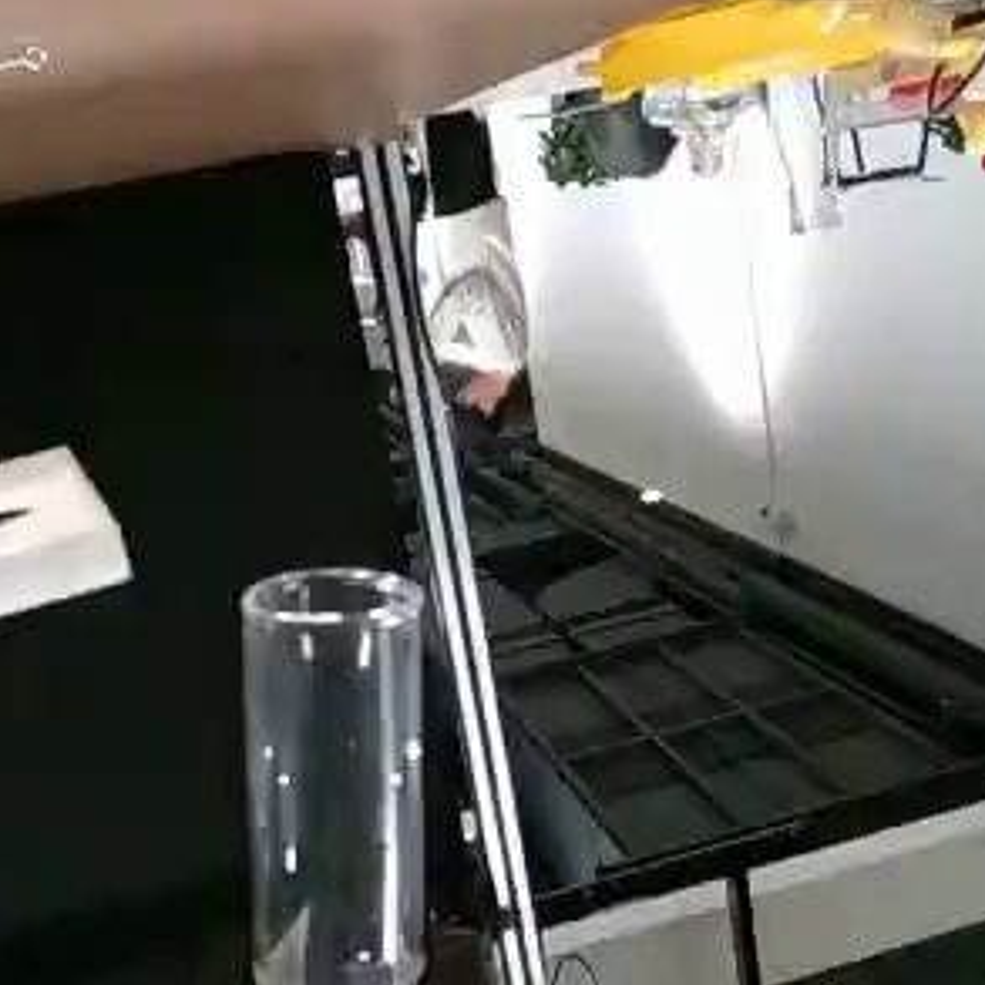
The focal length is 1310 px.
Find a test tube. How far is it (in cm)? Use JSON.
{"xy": [331, 633], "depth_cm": 13.4}
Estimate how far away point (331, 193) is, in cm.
128.4
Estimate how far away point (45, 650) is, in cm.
131.7
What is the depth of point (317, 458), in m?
1.335
